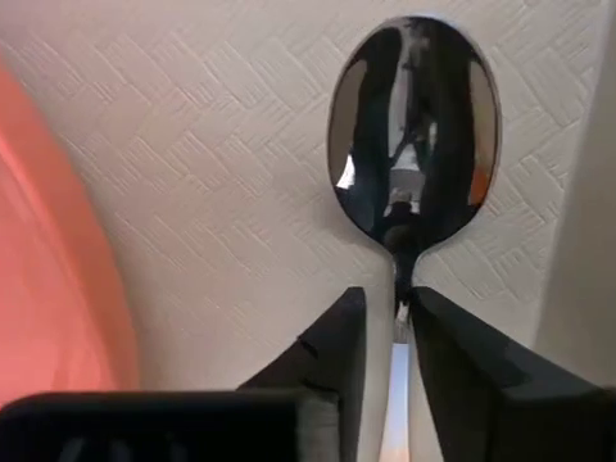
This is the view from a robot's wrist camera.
- What is the distance between the camera and pixel [489, 111]? In inches, please. Round it.
- 3 in
- Pixel [475, 212] is less than 5 in from camera, true? Return a boolean.
- True
- I'm trying to figure out if pixel [365, 118] or pixel [166, 214] is closer to the camera. Which?
- Pixel [365, 118]
- How far does pixel [37, 22] lie from the point of view of this shot? In inches, please. Round it.
- 4 in
- Give the depth of pixel [67, 77] relative to the camera. In inches, please. Round it.
- 4 in
- What's the depth to pixel [266, 191]? In inches, please. Round it.
- 4 in
